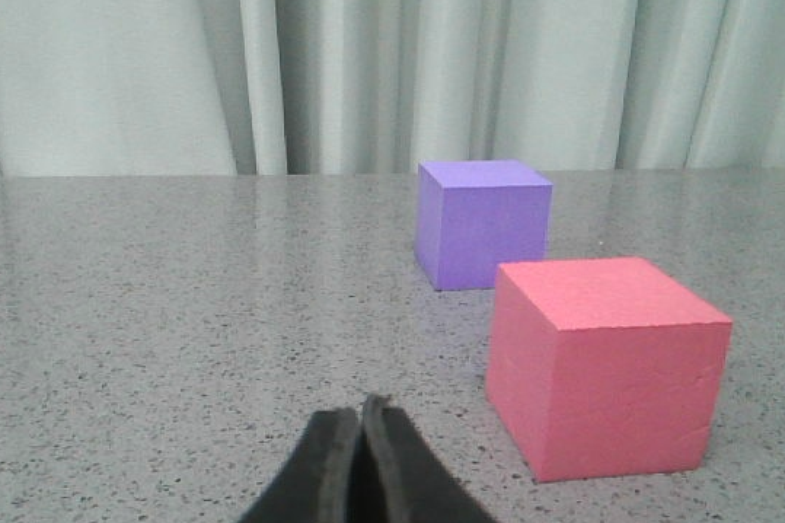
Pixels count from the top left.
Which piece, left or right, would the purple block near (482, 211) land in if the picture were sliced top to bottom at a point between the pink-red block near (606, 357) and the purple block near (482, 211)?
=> left
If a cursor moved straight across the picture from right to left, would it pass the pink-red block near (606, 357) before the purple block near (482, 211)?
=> yes
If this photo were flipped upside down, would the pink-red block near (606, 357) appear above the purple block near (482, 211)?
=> yes
